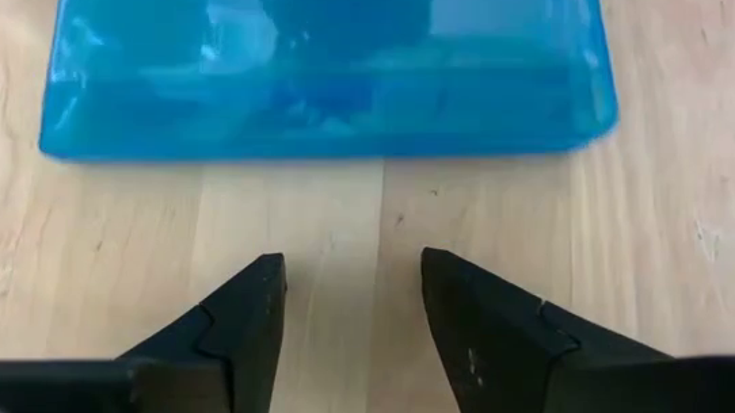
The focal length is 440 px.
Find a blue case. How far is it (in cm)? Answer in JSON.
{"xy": [254, 46], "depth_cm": 11.0}
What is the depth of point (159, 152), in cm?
10.7
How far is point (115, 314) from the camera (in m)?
0.10
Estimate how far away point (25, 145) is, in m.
0.11
